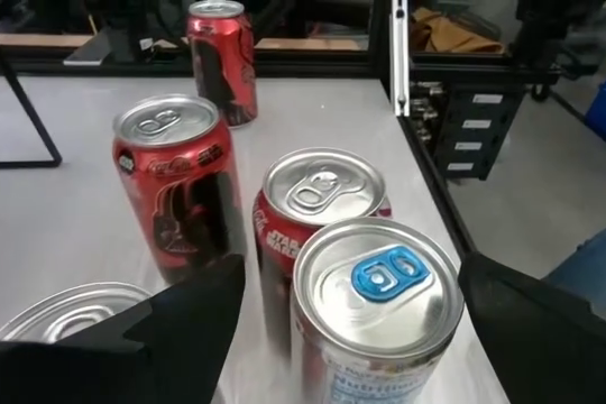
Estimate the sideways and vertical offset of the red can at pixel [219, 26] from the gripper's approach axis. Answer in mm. left: 106, up: 99
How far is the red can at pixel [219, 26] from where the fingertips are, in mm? 322
